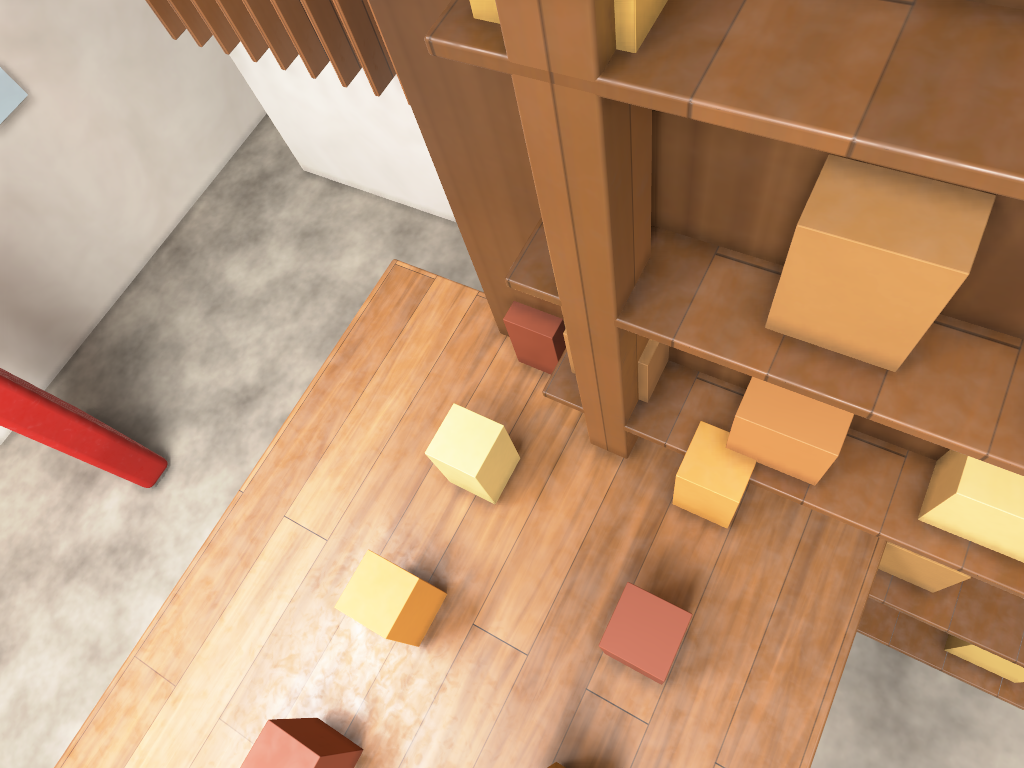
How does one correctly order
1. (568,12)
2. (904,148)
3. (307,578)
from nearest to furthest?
(904,148) → (568,12) → (307,578)

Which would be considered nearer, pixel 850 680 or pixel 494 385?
pixel 494 385

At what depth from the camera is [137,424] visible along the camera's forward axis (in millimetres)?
3014

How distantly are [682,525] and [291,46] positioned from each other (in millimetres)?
1954

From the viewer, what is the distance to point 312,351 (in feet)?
9.887

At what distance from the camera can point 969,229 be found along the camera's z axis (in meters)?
0.740

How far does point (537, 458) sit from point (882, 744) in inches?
56.39

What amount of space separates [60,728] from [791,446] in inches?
108.54

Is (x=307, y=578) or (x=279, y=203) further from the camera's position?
(x=279, y=203)

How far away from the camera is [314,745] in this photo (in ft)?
4.302

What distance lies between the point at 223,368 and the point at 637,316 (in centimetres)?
250.4

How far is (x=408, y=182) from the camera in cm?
306.8

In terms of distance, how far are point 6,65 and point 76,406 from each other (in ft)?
4.615

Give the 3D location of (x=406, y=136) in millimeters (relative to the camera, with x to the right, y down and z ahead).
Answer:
(-422, -991, 2749)

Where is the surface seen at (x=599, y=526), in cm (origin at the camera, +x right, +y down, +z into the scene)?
(20.1, 32.7, 157.6)

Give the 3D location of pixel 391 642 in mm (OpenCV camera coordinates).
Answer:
(-272, 583, 1549)

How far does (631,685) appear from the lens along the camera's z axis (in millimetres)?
1427

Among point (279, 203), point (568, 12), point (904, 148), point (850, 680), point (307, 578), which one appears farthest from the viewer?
point (279, 203)

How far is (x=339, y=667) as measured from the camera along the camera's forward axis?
1546 millimetres

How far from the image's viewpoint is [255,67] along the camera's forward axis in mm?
2854

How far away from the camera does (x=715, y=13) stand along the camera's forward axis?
646 mm

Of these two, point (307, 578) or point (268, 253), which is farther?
point (268, 253)

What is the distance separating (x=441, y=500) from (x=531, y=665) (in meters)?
0.432
